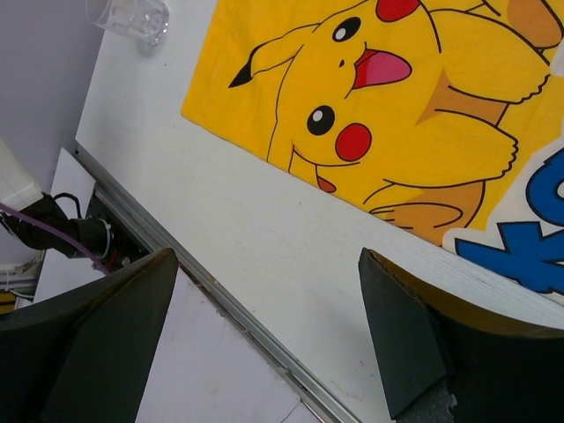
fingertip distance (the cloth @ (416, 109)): 0.20 m
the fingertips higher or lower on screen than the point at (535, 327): higher
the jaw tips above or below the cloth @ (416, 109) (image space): below
